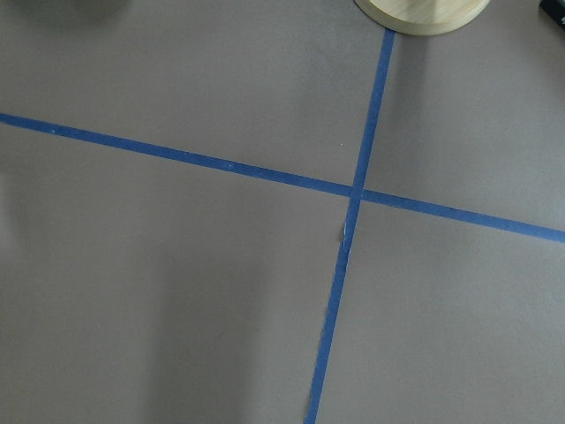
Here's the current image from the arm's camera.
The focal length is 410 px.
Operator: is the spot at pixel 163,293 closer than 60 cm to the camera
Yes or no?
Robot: Yes
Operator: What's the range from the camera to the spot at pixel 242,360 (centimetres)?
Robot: Approximately 36.3 cm.
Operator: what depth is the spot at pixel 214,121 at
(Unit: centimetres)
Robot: It's 38.2 cm away.
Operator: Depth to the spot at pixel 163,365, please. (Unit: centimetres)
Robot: Looks like 36.4 cm.
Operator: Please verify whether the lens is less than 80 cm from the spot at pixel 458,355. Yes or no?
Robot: Yes
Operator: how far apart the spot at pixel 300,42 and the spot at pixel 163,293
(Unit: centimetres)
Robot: I get 26.6 cm.
